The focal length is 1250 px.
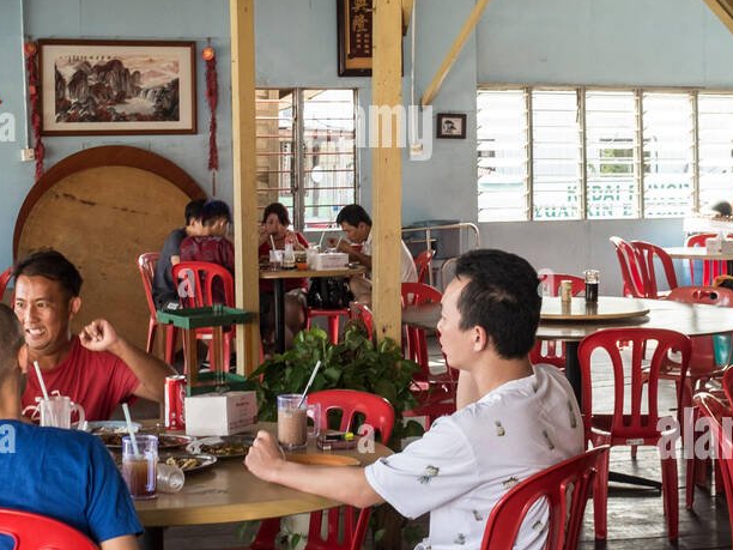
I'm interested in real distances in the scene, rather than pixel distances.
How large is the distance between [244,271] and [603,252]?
21.0 ft

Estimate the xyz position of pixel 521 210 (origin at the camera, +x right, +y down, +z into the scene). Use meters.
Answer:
(1.65, -0.69, 13.19)

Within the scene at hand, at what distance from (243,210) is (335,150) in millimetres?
4356

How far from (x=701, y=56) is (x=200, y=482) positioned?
1160 cm

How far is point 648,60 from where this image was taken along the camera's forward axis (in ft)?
44.4

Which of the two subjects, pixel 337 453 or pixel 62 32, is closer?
pixel 337 453

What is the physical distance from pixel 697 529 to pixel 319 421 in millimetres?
2549

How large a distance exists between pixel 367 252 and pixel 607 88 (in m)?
4.48

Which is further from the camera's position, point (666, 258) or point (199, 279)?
point (666, 258)

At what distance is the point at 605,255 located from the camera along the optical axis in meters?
13.4

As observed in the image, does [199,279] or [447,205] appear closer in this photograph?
[199,279]

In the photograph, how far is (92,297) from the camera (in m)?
11.1

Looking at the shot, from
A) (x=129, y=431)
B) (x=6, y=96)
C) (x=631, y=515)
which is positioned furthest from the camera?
(x=6, y=96)

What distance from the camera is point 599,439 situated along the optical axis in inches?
227

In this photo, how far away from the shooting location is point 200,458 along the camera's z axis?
3.49m

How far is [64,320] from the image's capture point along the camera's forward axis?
169 inches

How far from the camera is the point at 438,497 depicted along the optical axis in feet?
9.72

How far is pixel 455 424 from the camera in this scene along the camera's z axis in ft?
9.78

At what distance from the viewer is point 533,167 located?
13246 mm

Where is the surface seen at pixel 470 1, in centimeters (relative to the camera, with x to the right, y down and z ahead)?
(105, -276, 1241)

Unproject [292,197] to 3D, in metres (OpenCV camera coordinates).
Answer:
(-0.71, -0.76, 12.06)

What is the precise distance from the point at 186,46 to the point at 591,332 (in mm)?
6461

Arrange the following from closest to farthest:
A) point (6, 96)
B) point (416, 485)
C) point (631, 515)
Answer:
point (416, 485)
point (631, 515)
point (6, 96)
